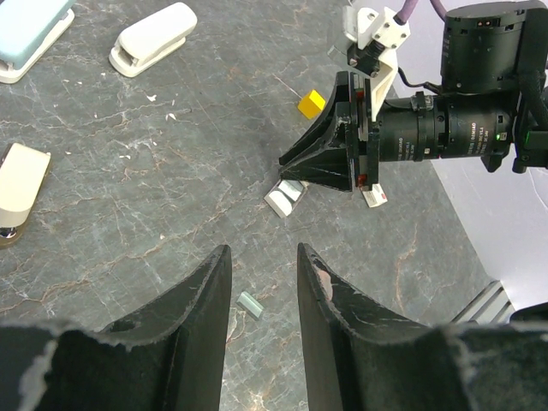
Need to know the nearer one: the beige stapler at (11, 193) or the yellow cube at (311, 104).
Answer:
beige stapler
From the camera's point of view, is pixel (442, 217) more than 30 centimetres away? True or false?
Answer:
True.
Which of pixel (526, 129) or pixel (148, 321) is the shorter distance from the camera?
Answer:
pixel (148, 321)
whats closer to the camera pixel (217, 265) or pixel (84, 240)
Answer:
pixel (217, 265)
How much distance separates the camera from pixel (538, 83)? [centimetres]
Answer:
27.5
